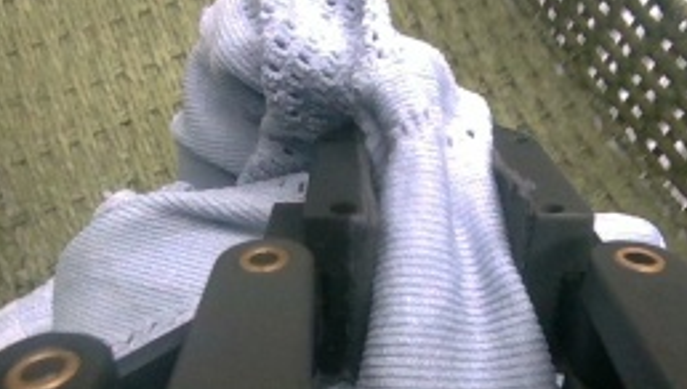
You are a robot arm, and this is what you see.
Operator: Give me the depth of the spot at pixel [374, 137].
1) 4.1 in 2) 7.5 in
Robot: 1) 4.1 in
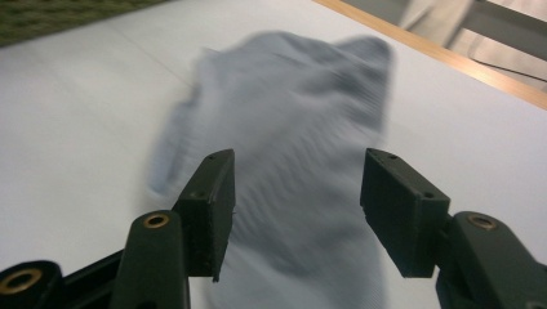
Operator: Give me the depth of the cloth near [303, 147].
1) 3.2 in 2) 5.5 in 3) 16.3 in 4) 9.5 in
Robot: 4) 9.5 in
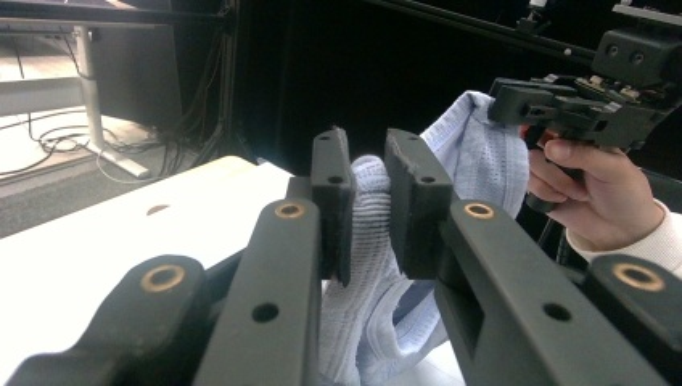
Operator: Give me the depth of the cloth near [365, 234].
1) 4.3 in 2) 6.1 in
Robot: 1) 4.3 in
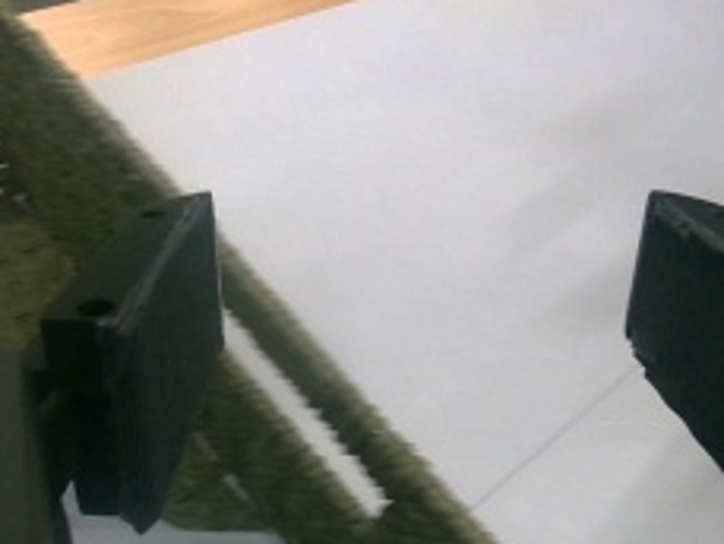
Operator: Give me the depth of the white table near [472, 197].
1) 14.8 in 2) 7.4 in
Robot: 1) 14.8 in
